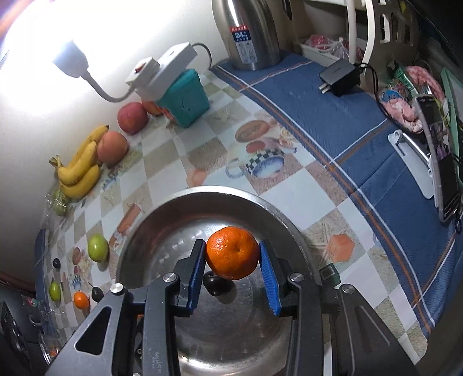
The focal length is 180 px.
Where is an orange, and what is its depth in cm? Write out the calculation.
Pixel: (232, 248)
Endpoints: (218, 230), (246, 276)
Size in pixels = sqrt((246 - 218)**2 + (276 - 230)**2) = 54 px
Real size ~ 3.5 cm
Depth = focal length * real size / size in pixels = 180 * 3.5 / 54 = 11.7 cm
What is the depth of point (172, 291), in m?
0.07
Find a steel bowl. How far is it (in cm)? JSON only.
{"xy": [232, 334], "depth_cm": 15.1}
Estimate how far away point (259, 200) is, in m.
0.17
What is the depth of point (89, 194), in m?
0.33
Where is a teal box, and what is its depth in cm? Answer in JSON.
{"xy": [185, 99], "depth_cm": 25.4}
